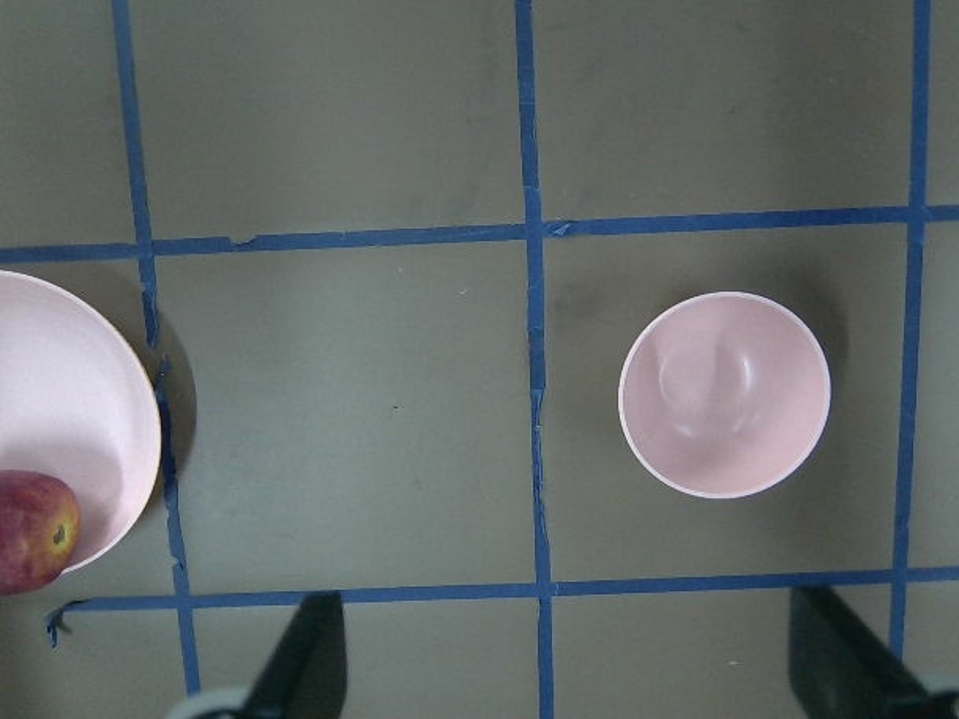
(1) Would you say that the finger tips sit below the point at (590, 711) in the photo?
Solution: no
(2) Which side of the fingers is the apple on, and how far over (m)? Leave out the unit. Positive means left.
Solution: 0.284
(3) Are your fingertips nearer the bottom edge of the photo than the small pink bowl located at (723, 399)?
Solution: yes
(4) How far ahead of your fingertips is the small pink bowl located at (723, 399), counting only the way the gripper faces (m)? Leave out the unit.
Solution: 0.300
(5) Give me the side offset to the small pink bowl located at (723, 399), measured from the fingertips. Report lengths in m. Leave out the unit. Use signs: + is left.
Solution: -0.120
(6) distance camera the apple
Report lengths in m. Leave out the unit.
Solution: 0.421
